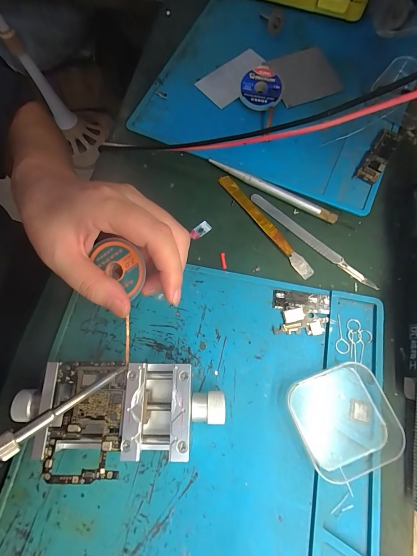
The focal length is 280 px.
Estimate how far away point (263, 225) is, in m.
0.242
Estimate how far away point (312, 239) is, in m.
0.237
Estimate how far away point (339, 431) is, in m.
0.179
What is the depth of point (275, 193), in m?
0.247
